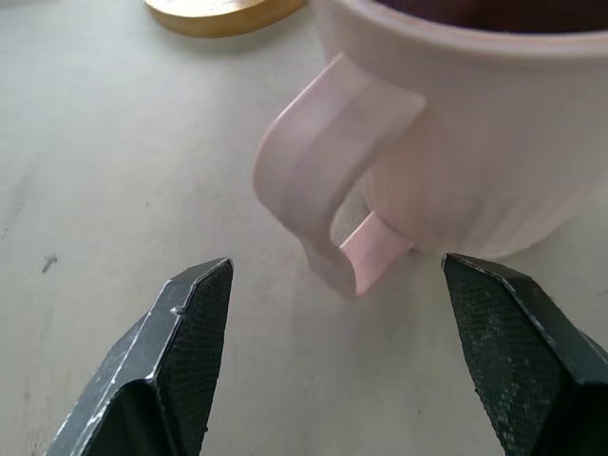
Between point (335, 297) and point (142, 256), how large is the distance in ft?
0.255

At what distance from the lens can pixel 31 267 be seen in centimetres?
15.6

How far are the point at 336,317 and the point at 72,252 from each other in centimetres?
11.3

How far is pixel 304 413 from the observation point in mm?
111

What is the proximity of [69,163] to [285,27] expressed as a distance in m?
0.123

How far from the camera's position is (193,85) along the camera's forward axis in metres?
0.177

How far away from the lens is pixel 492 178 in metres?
0.078

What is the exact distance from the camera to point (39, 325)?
5.66 inches

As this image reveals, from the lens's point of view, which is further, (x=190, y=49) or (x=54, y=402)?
(x=190, y=49)

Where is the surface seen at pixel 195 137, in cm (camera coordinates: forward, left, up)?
(16.4, 4.6, 4.0)

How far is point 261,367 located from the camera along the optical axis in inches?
4.67

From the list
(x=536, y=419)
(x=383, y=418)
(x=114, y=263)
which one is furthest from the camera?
(x=114, y=263)

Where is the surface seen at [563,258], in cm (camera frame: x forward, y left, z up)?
(11.0, -7.8, -0.9)

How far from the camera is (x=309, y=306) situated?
12.2cm

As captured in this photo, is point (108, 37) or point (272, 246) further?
point (108, 37)

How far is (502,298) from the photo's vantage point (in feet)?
0.238

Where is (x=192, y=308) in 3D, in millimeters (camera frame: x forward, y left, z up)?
(71, 20, -15)

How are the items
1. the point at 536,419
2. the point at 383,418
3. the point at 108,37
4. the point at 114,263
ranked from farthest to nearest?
1. the point at 108,37
2. the point at 114,263
3. the point at 383,418
4. the point at 536,419

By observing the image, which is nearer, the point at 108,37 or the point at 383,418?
the point at 383,418

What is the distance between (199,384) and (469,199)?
0.070 metres

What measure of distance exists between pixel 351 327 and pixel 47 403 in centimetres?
10.9

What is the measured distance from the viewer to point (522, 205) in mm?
88

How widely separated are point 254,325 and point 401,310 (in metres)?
0.048
